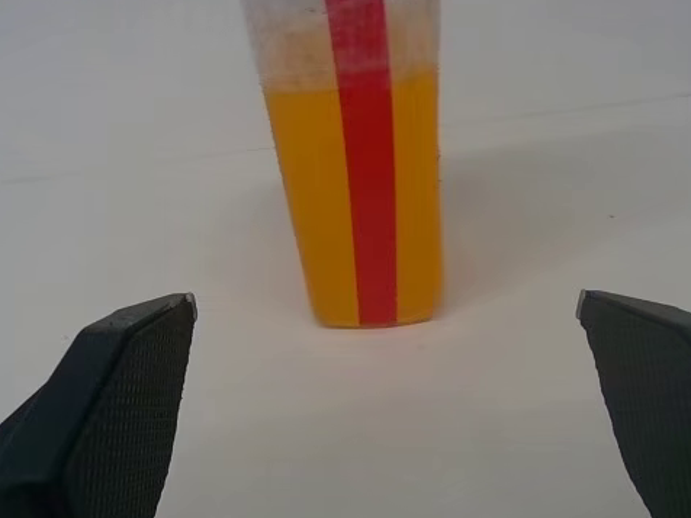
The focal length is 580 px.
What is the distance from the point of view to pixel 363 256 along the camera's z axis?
0.16 meters

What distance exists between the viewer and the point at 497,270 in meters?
0.20

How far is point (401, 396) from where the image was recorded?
165 mm

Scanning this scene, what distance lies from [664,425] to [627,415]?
11mm

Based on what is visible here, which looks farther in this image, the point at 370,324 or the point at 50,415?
the point at 370,324

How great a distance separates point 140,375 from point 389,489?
0.279 feet

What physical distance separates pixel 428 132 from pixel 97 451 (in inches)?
4.33

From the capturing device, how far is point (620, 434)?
0.297 feet

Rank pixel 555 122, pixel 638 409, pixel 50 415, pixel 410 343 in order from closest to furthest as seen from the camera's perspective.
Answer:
pixel 50 415 → pixel 638 409 → pixel 410 343 → pixel 555 122

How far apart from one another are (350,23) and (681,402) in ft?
0.33

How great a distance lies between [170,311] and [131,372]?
0.02 metres

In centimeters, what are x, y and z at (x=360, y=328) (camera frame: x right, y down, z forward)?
(0.5, 2.2, 18.6)

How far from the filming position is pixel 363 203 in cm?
15.4

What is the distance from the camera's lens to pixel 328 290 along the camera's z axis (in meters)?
0.17

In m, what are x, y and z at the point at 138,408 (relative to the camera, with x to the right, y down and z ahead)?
(-0.027, 0.020, 0.075)

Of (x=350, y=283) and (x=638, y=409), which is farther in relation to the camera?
(x=350, y=283)

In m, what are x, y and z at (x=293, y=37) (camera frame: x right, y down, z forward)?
(-0.012, -0.052, 0.133)

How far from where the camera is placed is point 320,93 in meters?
0.14

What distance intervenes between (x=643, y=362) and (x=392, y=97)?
0.274 ft

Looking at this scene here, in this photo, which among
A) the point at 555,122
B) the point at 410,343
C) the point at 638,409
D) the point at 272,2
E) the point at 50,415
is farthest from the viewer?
the point at 555,122

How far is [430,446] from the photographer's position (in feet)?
0.49

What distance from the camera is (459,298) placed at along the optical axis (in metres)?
0.19

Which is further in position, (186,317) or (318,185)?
(318,185)
